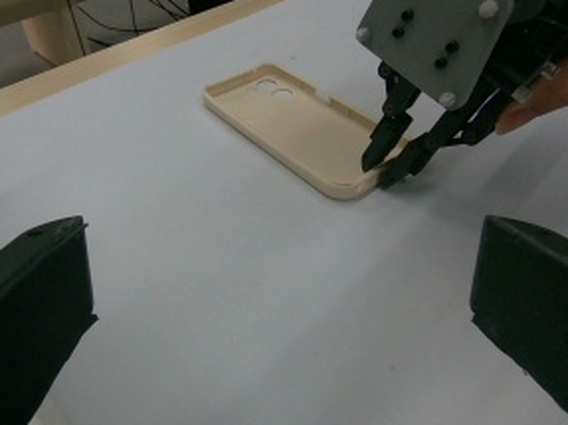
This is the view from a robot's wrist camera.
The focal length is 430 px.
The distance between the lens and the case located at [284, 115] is 35 cm.
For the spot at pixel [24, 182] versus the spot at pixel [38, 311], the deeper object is the spot at pixel [24, 182].
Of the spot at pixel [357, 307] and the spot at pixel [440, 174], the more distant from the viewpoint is the spot at pixel [440, 174].
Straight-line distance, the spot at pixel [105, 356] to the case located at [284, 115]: 23 cm.
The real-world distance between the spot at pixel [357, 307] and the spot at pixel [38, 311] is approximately 18 cm.
